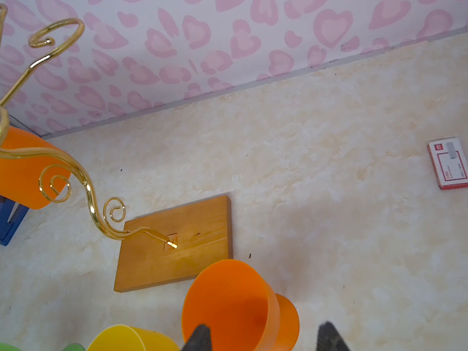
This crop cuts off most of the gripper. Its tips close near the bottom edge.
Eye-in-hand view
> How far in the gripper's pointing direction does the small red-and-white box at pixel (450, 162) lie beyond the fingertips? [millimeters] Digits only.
298
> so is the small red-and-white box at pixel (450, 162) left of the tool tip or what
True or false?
False.
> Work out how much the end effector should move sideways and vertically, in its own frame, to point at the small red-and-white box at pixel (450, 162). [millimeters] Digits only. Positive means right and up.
[267, -57]
